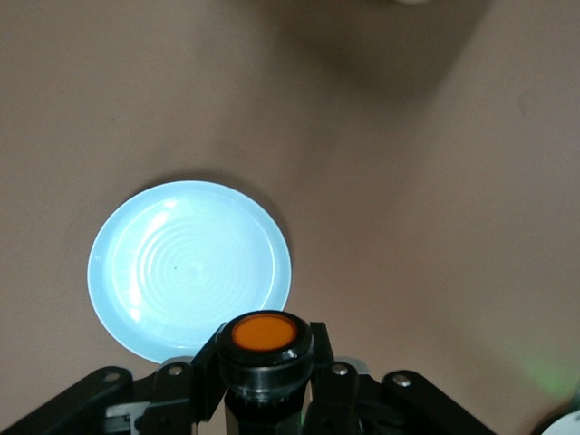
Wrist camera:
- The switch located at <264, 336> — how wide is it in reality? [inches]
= 1.3
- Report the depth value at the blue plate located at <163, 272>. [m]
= 0.336
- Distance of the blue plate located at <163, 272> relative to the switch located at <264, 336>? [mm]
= 239
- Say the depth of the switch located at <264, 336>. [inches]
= 5.0
